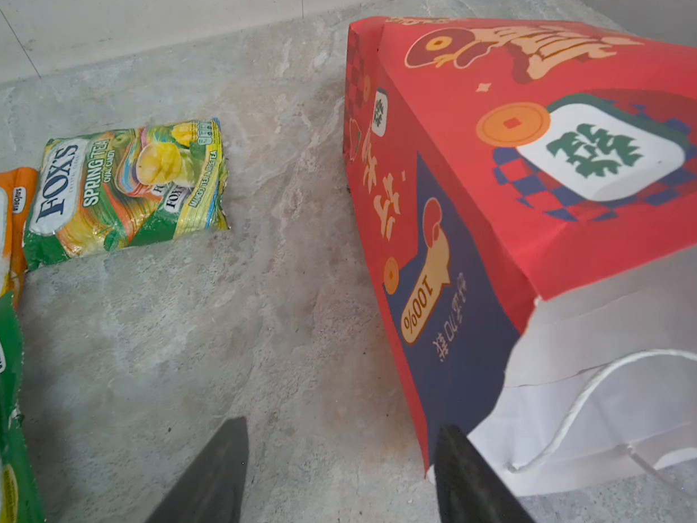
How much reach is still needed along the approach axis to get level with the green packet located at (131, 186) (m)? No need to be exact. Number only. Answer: 0.19
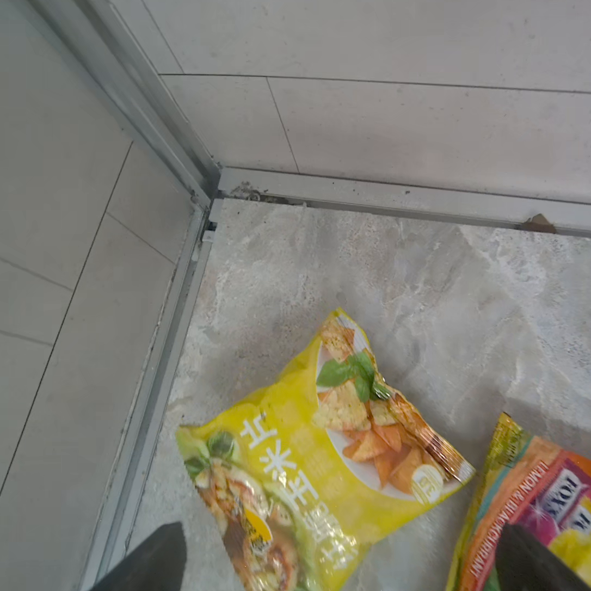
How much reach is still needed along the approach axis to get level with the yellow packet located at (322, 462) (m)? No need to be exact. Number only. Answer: 0.08
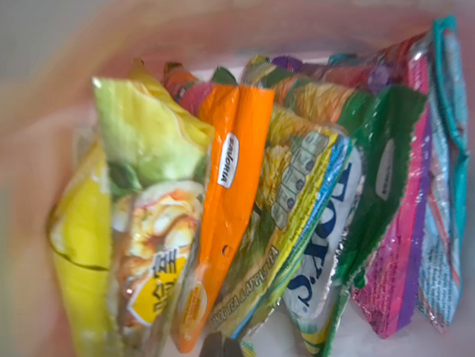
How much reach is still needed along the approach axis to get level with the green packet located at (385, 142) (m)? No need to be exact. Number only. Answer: 0.06
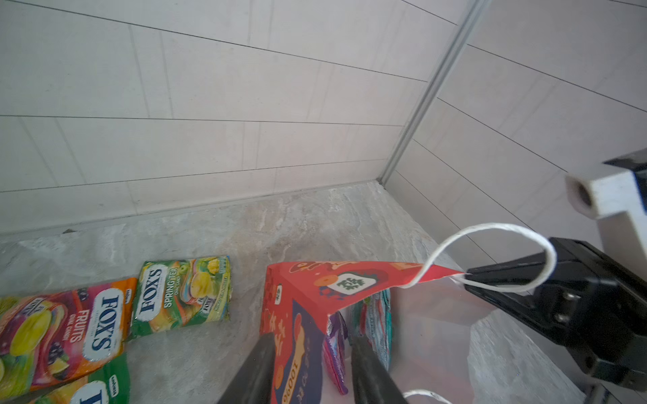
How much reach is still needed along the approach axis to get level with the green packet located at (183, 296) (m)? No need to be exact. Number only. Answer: 0.20
